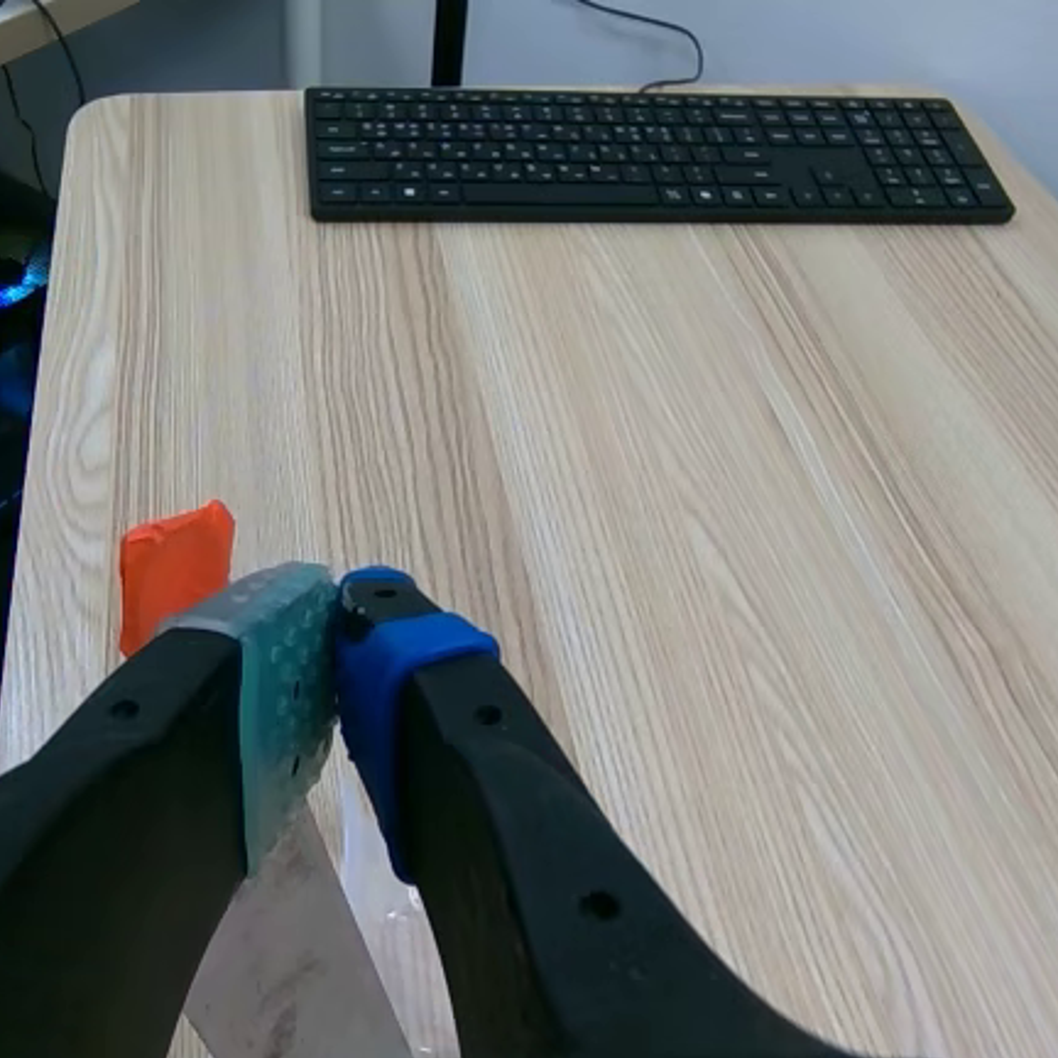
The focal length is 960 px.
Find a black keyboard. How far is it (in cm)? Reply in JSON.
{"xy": [395, 153], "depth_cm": 54.2}
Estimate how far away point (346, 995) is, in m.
0.23
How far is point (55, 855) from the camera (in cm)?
7.1
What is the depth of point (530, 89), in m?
0.58
